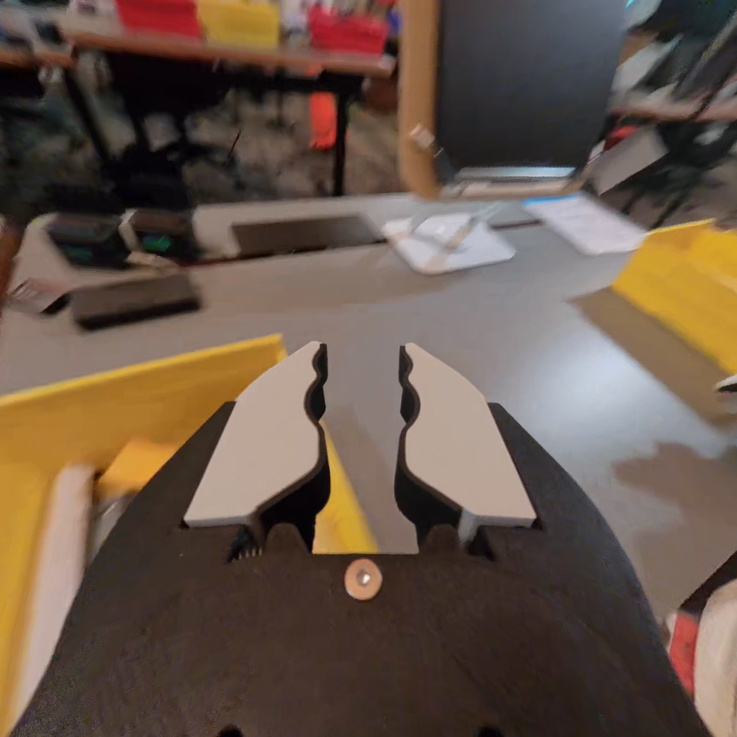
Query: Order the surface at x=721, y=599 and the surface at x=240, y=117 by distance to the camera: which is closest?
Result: the surface at x=721, y=599
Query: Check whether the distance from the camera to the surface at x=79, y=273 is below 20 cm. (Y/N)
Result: N
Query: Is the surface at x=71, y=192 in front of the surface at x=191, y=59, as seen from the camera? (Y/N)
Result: Y
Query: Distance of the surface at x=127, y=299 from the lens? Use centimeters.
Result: 36.7 cm
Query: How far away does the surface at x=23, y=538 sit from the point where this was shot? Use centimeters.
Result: 20.9 cm
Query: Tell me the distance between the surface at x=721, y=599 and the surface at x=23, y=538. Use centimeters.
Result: 60.9 cm
